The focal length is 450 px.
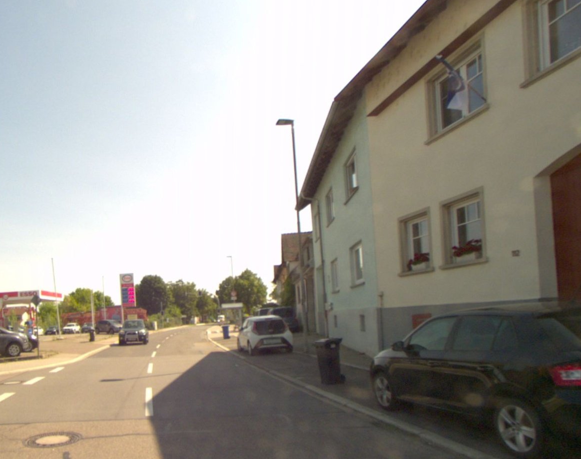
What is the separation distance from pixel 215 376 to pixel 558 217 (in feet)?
26.4

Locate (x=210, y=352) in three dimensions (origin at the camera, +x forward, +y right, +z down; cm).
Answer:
(2090, -377, 573)

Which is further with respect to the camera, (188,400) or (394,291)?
(394,291)

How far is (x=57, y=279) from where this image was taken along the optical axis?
116 feet

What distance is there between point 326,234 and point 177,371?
34.2 ft

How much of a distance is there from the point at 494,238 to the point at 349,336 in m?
8.27

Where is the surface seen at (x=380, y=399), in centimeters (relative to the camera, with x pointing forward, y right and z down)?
(725, 129, 258)

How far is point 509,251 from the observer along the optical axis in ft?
31.6

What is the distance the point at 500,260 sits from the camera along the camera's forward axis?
9.75 meters

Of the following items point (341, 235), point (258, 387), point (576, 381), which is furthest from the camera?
point (341, 235)

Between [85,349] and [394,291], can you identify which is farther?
[85,349]

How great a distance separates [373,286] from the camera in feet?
45.4

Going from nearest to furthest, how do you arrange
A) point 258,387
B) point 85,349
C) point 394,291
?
point 258,387 → point 394,291 → point 85,349

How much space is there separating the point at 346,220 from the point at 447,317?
7032 millimetres

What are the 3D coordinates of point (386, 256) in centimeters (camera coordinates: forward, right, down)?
(1304, 223, 80)

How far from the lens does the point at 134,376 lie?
12014 mm

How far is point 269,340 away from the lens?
1692 cm

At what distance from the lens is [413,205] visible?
12103mm

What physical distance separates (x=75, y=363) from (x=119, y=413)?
10.7 metres

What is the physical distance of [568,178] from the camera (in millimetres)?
9067

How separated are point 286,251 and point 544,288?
126 feet

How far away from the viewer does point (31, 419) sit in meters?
6.65

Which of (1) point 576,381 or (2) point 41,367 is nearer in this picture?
(1) point 576,381
